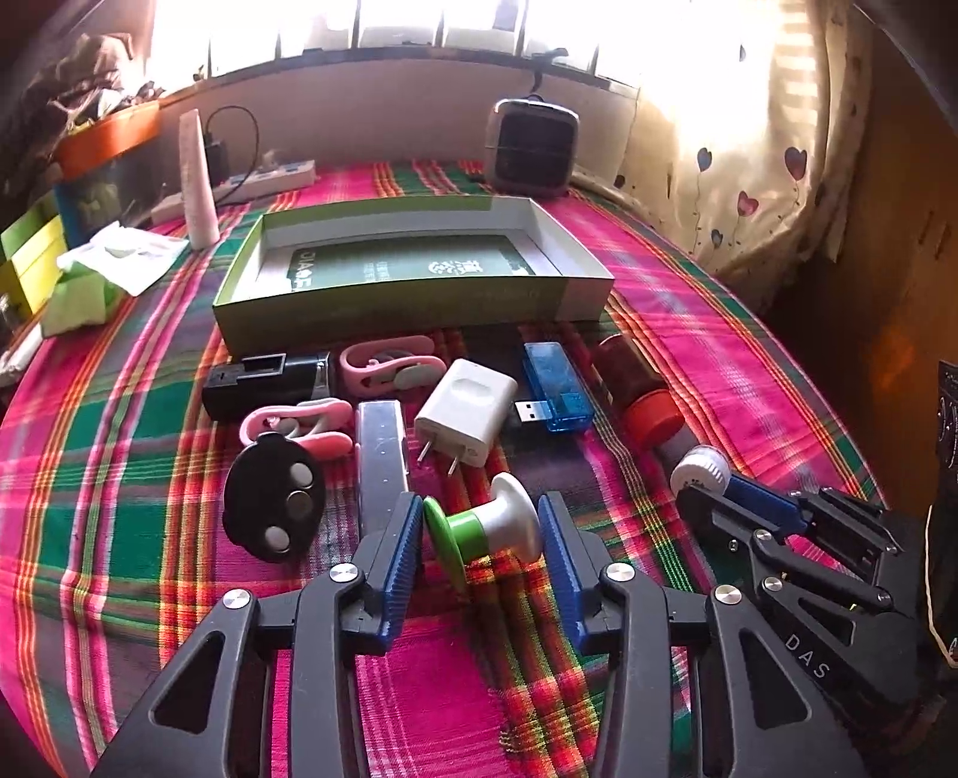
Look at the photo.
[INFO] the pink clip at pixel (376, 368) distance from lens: 0.163m
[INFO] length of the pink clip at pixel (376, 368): 0.045m
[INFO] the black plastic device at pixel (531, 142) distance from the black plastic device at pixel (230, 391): 0.437m
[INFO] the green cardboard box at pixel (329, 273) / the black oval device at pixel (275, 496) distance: 0.183m
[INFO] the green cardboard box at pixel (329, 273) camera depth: 0.239m
